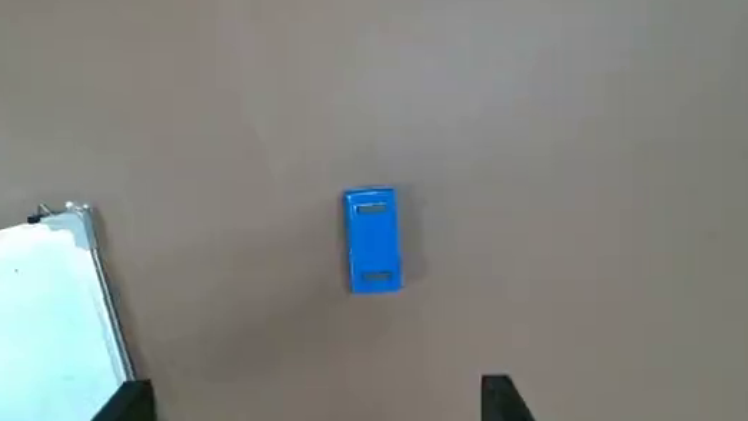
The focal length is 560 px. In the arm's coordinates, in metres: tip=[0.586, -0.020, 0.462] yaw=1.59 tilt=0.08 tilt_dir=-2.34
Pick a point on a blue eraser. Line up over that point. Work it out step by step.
Blue eraser: at (372, 226)
Spot straight below the gripper: (369, 213)
Error right in the image: about 0.004 m
Error up in the image: about -0.014 m
Image right, in the arm's axes = (cos(yaw), sin(yaw)) = (cos(1.59), sin(1.59)) = (-0.019, 1.000)
Image up, in the arm's axes = (-sin(yaw), cos(yaw)) = (-1.000, -0.019)
Move = error right * image right + error up * image up = 0.004 * (-0.019, 1.000) + (-0.014) * (-1.000, -0.019) = (0.014, 0.004) m
Target = tip + move = (0.586, -0.020) + (0.014, 0.004) = (0.600, -0.016) m
Length of the move = sqrt(0.014^2 + 0.004^2) = 0.015 m
Lined up to begin with (within 0.02 m)? 0.015 < 0.02, so yes
